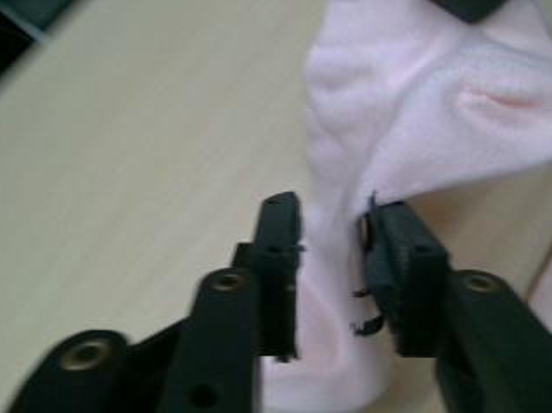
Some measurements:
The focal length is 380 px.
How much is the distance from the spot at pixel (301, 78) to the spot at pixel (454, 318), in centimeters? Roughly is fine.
18 cm.

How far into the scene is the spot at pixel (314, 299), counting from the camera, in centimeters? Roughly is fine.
14 cm.

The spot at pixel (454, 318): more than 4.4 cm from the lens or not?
Yes.

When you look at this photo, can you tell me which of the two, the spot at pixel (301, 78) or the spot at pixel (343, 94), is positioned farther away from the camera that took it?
The spot at pixel (301, 78).

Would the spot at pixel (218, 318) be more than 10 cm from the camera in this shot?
No.

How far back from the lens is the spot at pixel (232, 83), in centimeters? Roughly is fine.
24 cm.

